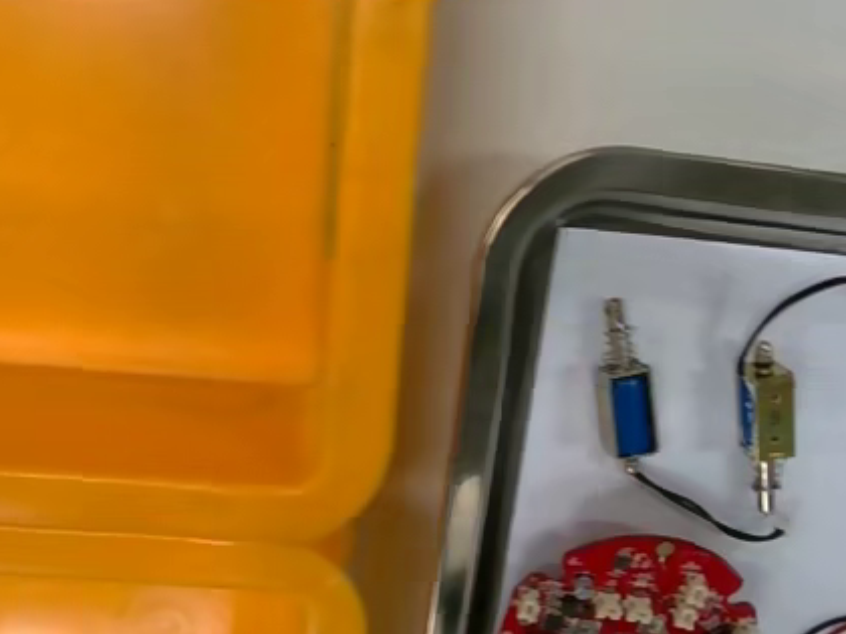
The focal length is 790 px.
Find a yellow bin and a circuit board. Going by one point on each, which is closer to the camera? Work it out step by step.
Yellow bin: pixel (190, 55), depth ≈ 22.6 cm
Circuit board: pixel (613, 622), depth ≈ 28.0 cm
Comparison: 22.6 < 28.0
Answer: yellow bin
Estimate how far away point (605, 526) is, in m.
0.279
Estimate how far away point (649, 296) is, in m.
0.255
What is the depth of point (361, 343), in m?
0.187
